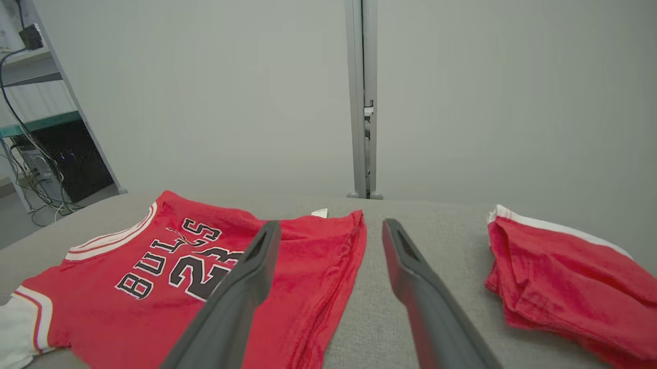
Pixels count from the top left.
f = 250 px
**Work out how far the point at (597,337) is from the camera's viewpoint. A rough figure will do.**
7 in

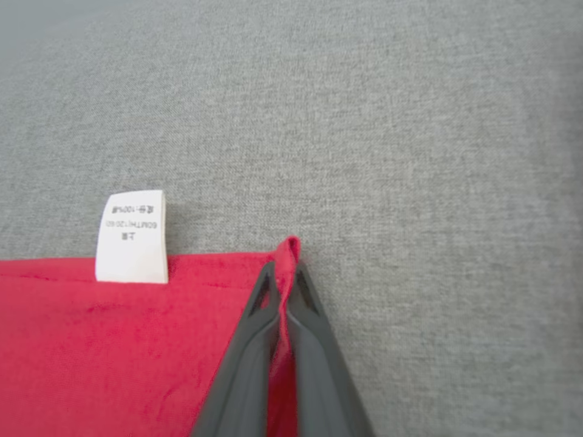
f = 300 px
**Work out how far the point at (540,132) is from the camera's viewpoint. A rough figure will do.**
4 in

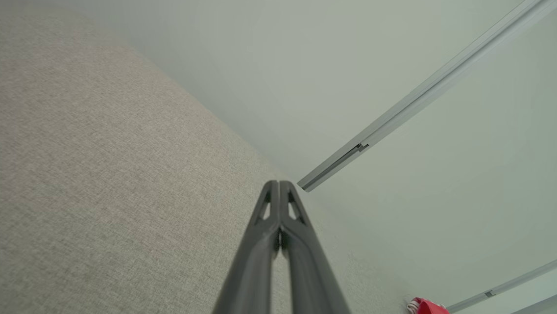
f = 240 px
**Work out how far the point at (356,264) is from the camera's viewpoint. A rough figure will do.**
17 in

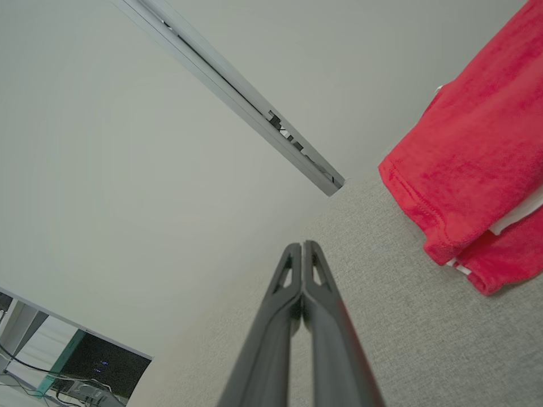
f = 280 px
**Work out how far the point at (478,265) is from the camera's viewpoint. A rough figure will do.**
6 in

